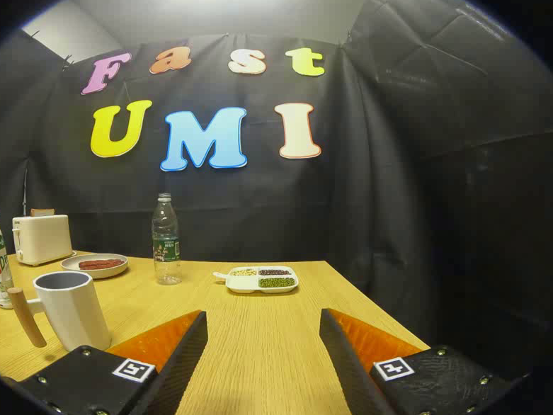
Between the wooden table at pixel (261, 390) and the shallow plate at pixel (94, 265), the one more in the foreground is the wooden table.
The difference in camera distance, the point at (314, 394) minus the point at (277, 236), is -72.6cm.
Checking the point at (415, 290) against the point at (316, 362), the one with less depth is the point at (316, 362).
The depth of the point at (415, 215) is 66.7cm.
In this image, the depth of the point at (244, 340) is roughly 25.0cm.
